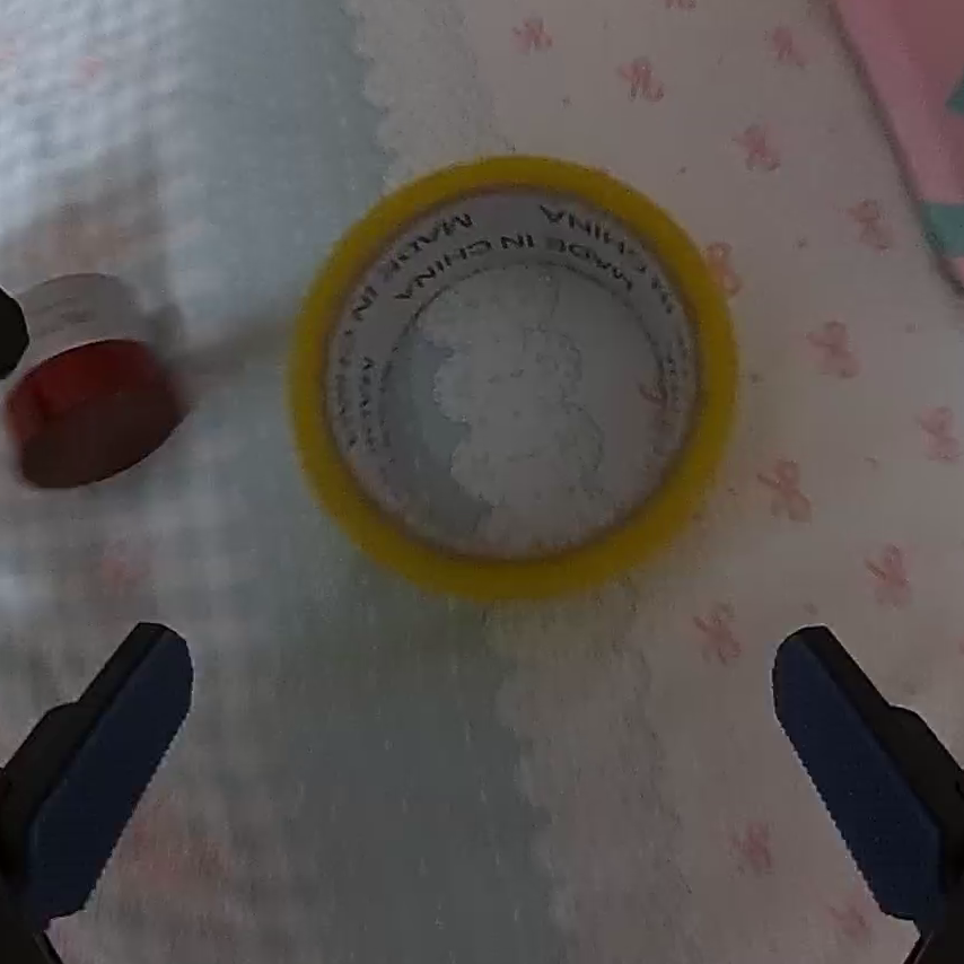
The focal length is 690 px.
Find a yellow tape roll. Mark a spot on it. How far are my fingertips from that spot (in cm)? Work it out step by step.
Where the fingertips would meet: at (479, 628), depth ≈ 12.9 cm
Yellow tape roll: at (472, 218), depth ≈ 14.9 cm
Forward = object depth - fingertip depth = 14.9 - 12.9 = 2.0 cm
Right of the fingertips ≈ -0.1 cm
Down from the fingertips ≈ -8.5 cm
Distance = √(forward² + right² + down²) = √(2.0² + (-0.1)² + (-8.5)²) = 8.7 cm
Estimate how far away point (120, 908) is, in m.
0.164
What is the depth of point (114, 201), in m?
0.202
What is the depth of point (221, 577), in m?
0.175
